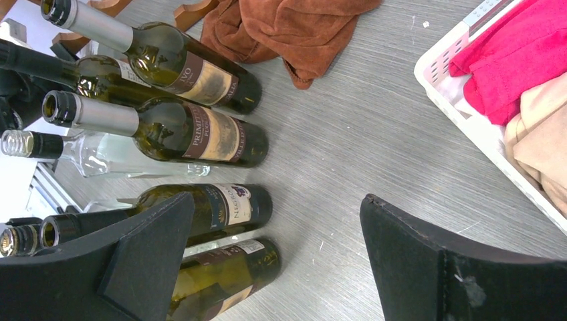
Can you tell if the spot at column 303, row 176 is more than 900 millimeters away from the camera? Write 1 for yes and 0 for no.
0
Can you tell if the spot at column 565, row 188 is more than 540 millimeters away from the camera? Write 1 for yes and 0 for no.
0
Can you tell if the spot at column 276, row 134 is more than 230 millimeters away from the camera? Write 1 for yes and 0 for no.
1
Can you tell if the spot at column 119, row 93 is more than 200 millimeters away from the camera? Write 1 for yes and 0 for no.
1
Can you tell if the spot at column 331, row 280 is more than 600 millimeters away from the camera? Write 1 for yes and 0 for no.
0
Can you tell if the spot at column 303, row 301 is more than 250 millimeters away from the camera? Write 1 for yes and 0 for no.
1
